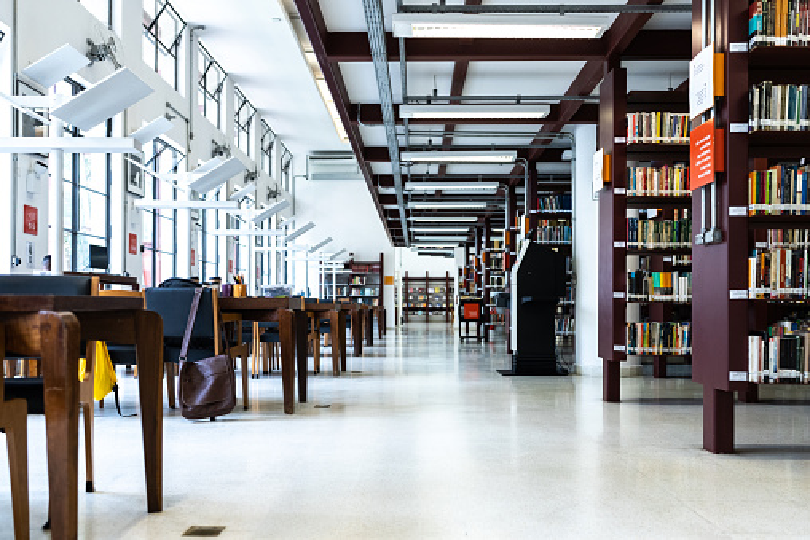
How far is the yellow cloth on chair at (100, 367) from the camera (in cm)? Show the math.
Edge pixels: (95, 342), (111, 392)
True size ~ 23.9 cm
Size in pixels = sqrt((111 - 95)**2 + (392 - 342)**2) = 52 px
Focal length ~ 840 px
Distance from the camera = focal length * true size / size in pixels = 840 * 23.9 / 52 = 386.1 cm
